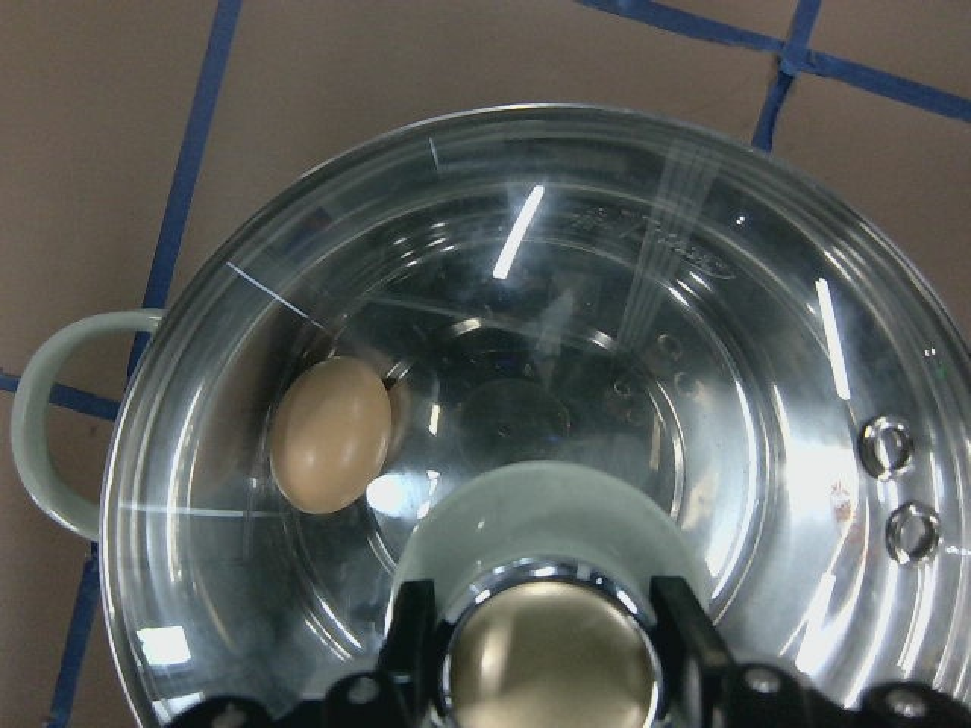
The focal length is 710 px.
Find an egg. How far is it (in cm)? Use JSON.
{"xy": [331, 420], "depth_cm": 24.9}
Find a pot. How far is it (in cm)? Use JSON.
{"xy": [612, 291], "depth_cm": 26.6}
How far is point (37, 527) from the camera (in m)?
0.33
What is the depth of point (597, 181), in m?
0.20
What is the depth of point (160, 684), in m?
0.20
